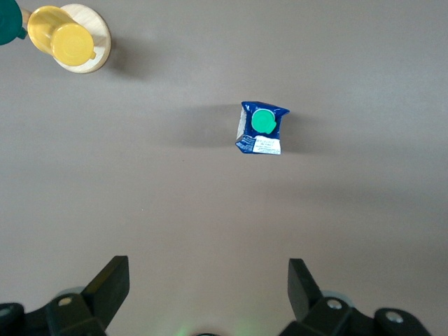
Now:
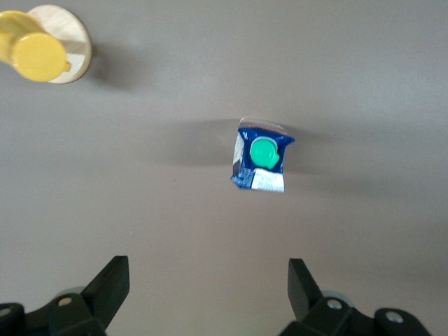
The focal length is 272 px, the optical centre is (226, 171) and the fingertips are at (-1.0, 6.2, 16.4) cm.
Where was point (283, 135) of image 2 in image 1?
[279, 107]
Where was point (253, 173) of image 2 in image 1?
[254, 139]
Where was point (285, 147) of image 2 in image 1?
[281, 117]
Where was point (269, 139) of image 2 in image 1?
[268, 110]
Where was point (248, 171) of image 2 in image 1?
[250, 137]
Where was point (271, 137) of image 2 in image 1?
[270, 109]
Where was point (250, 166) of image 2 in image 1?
[251, 134]
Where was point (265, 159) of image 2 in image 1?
[264, 127]
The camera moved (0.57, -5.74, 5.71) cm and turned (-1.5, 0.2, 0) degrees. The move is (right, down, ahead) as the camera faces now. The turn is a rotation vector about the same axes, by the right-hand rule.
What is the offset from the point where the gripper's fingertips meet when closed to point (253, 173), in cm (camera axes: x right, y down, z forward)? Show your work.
Match in image 1: (254, 139)
Lens distortion: small
Corrected for the turn = (254, 139) rotated by (1.5, -0.2, 0) degrees = (253, 132)
Disparity in y = 132 - 173 = -41 px
Pixels from centre = 132 - 171 = -39 px
Depth = (focal length * move down - pixels from centre * move ahead) / disparity = (272 * (-5.74) - (-39) * 5.71) / (-41) = (-1561.28 - (-222.69)) / (-41) = -1338.59 / (-41) = 32.6 cm
Right of the camera = (x - centre x) * depth / focal length = (253 - 226) * 32.6 / 272 = 3.2 cm
Down from the camera = (y - centre y) * depth / focal length = (173 - 171) * 32.6 / 272 = 0.2 cm
Offset = (right, down, depth) - fingertips = (3.2, 0.2, 32.6) - (-1.0, 6.2, 16.4) = (4.2, -6.0, 16.2) cm
Between the fingers? no
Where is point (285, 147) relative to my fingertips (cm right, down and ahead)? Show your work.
Match in image 1: (281, 117)
Lens distortion: small
Corrected for the turn = (281, 117) rotated by (1.5, -0.2, 0) degrees = (280, 110)
Disparity in y = 110 - 147 = -37 px
Pixels from centre = 110 - 171 = -61 px
Depth = (focal length * move down - pixels from centre * move ahead) / disparity = (272 * (-5.74) - (-61) * 5.71) / (-37) = (-1561.28 - (-348.31)) / (-37) = -1212.97 / (-37) = 32.8 cm
Right of the camera = (x - centre x) * depth / focal length = (285 - 226) * 32.8 / 272 = 7.1 cm
Down from the camera = (y - centre y) * depth / focal length = (147 - 171) * 32.8 / 272 = -2.9 cm
Offset = (right, down, depth) - fingertips = (7.1, -2.9, 32.8) - (-1.0, 6.2, 16.4) = (8.1, -9.1, 16.4) cm
Between the fingers? no
